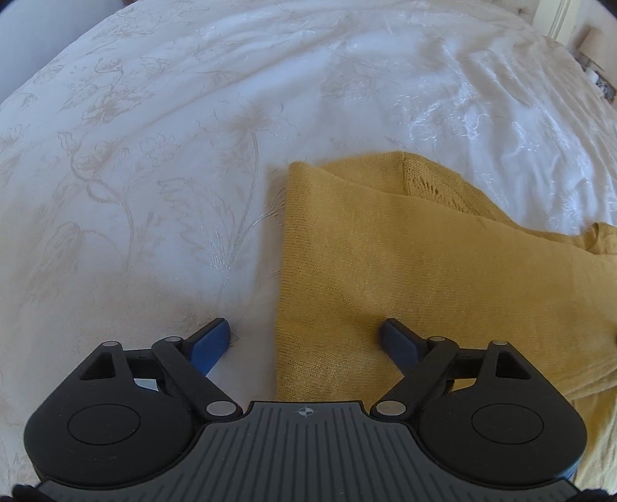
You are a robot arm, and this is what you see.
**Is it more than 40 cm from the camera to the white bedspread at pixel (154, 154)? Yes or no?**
No

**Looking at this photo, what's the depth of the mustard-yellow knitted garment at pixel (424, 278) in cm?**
I'd estimate 14.7 cm.

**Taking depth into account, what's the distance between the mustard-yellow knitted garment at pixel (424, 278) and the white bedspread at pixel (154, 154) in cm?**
I get 19.7 cm.

